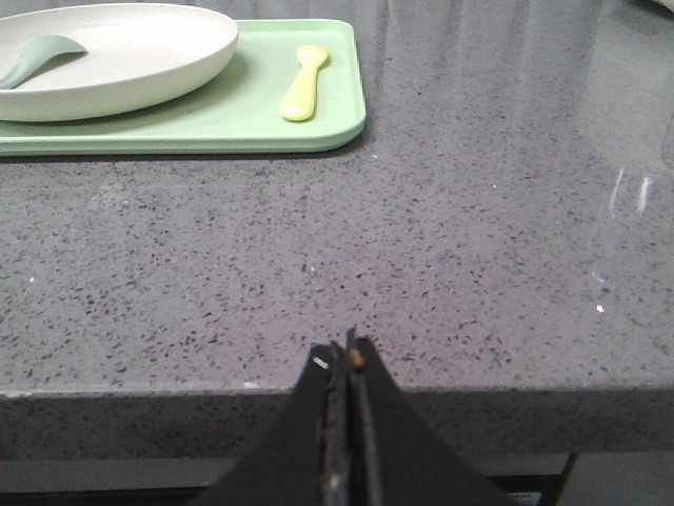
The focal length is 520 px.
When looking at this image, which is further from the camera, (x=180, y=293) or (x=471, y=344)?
(x=180, y=293)

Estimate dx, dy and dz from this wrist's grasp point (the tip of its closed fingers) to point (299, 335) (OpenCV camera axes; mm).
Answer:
(-15, 2, 70)

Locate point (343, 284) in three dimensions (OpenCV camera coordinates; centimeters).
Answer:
(0.4, 1.7, 20.9)

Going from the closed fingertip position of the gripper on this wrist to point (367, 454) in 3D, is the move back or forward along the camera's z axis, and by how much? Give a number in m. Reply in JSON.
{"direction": "back", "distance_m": 0.044}

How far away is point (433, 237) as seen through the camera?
23.4cm

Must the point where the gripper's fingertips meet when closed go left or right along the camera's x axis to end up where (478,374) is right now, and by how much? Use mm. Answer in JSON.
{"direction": "right", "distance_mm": 45}

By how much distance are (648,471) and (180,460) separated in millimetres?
168

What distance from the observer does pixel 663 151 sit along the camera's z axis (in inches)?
11.78

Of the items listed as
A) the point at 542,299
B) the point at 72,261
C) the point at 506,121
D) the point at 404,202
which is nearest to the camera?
the point at 542,299

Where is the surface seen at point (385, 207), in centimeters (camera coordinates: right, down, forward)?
(2.6, -1.7, 25.6)

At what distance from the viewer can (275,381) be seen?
17.0cm

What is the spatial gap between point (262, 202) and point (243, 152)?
5.3 centimetres

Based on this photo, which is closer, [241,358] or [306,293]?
[241,358]

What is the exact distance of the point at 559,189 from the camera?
26.7 centimetres

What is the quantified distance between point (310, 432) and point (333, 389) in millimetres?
14

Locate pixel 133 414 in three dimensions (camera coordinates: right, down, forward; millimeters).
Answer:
(-66, 57, 172)

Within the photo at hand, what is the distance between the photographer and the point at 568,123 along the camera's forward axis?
332mm

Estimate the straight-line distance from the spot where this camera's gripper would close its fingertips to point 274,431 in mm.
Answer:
40

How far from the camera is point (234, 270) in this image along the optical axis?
0.712ft

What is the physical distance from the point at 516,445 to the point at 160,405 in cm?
12.1

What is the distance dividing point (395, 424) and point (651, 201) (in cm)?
23.4

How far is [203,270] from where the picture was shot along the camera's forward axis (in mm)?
217

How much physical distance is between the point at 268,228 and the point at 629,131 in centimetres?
23.5

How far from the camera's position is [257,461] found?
0.071m

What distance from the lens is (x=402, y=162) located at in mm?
293

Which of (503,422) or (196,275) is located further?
(196,275)

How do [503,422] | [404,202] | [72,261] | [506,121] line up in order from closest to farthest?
[503,422], [72,261], [404,202], [506,121]
